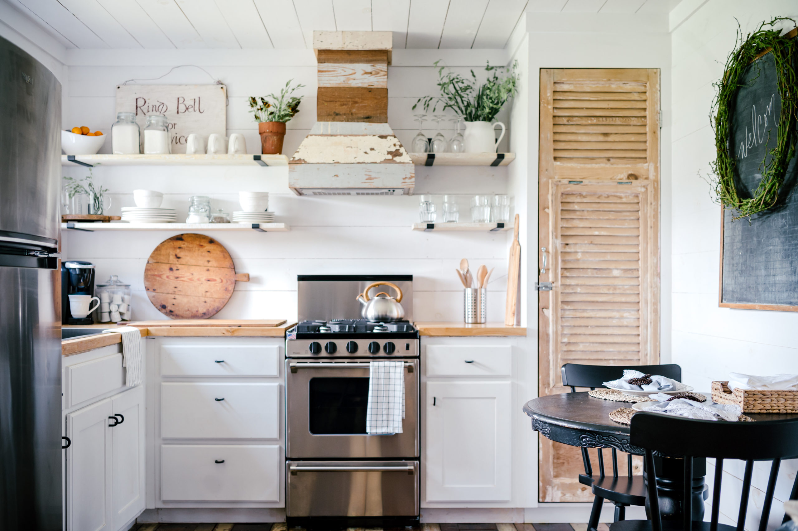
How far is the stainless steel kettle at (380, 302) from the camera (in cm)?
289.6
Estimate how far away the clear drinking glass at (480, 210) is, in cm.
305.1
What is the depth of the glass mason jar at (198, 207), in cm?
307.8
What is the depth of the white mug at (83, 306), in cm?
290.6
